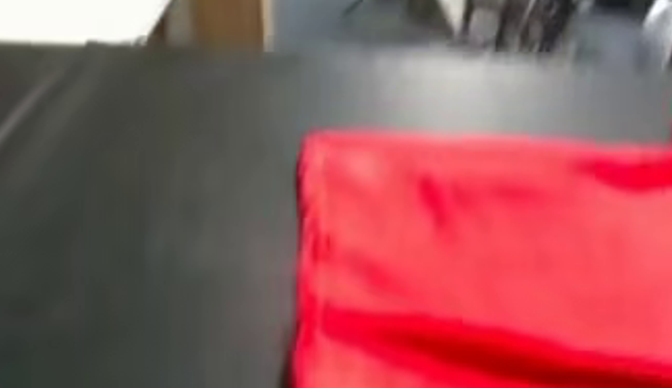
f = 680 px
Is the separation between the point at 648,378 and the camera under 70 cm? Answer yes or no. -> Yes
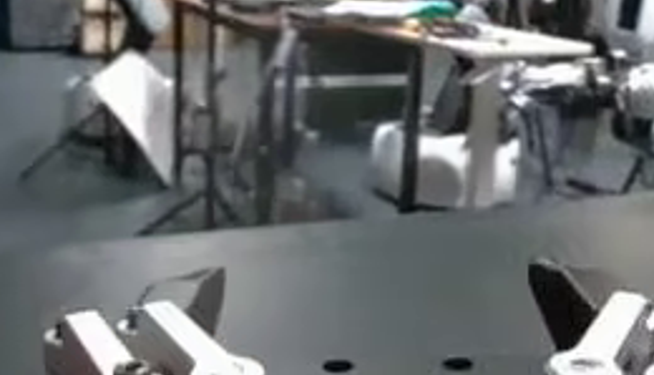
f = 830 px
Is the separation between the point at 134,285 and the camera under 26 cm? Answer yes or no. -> No
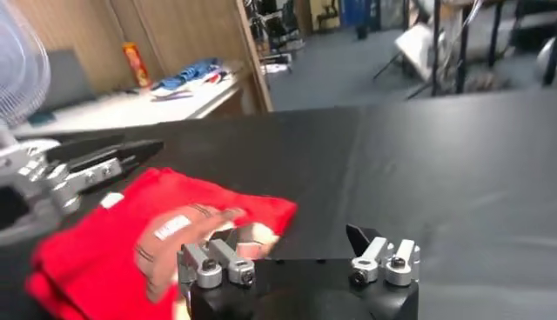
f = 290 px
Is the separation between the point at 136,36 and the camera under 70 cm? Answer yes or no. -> No
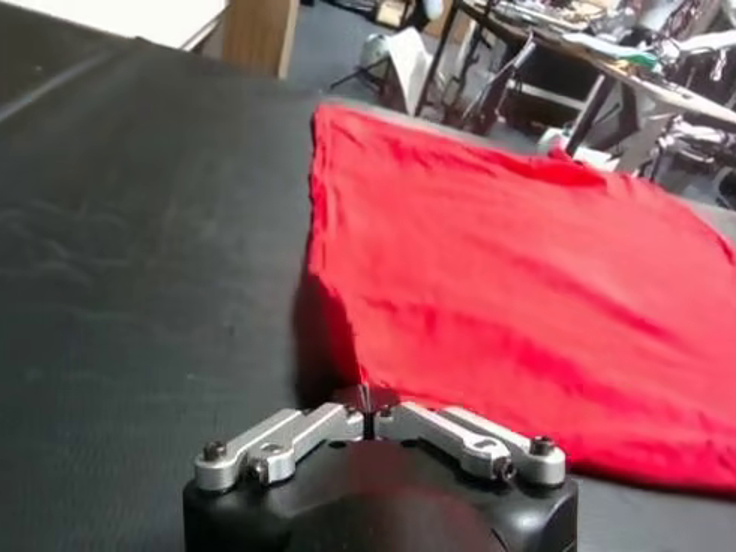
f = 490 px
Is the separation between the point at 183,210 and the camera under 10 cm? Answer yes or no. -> No
